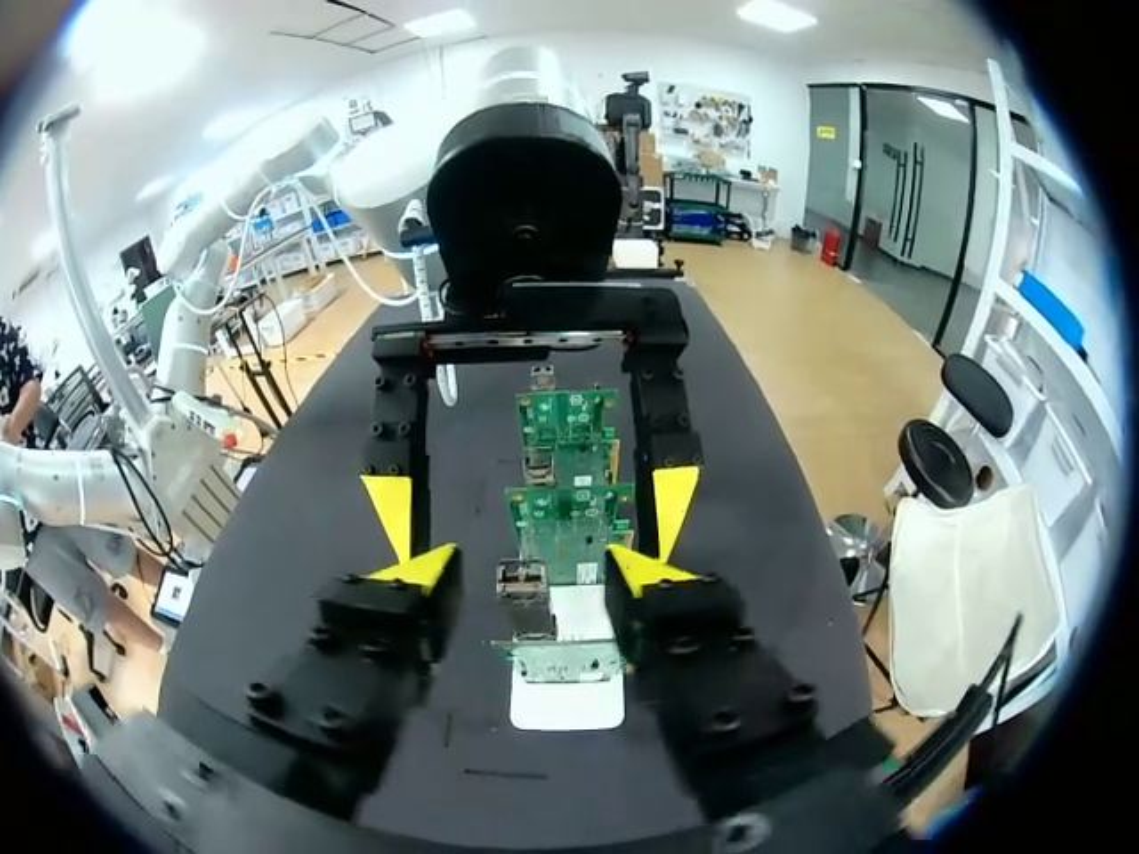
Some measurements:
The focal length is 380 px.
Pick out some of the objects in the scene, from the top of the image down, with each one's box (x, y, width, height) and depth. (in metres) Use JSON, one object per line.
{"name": "white pegboard", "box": [658, 82, 95, 82], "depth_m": 2.764}
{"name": "cardboard box", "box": [641, 155, 23, 32], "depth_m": 2.766}
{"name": "red fire extinguisher", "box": [820, 228, 22, 39], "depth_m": 2.846}
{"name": "green circuit board", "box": [518, 390, 100, 58], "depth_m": 0.249}
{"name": "green circuit board", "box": [523, 427, 96, 60], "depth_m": 0.279}
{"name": "green circuit board", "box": [507, 484, 127, 101], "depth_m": 0.203}

